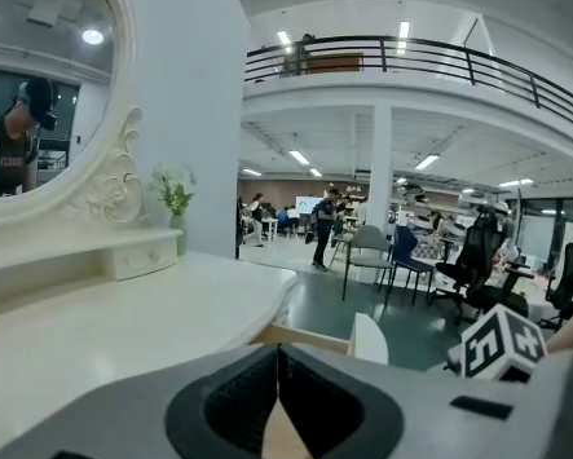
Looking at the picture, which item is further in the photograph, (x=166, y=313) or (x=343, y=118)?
(x=343, y=118)

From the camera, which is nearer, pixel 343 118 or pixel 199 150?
pixel 199 150

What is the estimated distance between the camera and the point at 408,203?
2357 mm

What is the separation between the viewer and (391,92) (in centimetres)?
213.3

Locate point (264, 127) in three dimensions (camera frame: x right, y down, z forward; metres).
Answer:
(-0.404, -1.985, 3.548)

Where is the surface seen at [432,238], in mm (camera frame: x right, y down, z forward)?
(1941, 92, 2274)

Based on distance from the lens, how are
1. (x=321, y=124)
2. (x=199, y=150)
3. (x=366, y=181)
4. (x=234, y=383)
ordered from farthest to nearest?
(x=366, y=181), (x=321, y=124), (x=199, y=150), (x=234, y=383)

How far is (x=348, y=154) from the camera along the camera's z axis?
406.4 centimetres

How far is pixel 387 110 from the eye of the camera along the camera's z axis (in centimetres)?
219.0

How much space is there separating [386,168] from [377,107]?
81.6 centimetres

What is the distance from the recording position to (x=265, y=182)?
189.73 inches

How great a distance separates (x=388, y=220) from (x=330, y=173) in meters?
2.321

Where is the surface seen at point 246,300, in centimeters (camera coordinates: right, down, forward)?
(-7.1, 12.7, 32.6)

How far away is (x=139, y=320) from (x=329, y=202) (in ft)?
11.605

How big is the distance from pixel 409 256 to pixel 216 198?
235.2cm

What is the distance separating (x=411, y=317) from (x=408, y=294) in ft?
2.071

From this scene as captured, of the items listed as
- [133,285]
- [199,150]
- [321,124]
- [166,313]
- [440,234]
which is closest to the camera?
[166,313]

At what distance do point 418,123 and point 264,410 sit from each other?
3.630 metres

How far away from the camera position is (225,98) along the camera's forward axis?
2.642 feet

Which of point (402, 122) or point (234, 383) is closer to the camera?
point (234, 383)

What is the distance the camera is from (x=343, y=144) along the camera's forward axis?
12.726 ft

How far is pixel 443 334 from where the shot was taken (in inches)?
54.10

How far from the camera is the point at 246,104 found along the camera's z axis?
9.234 feet
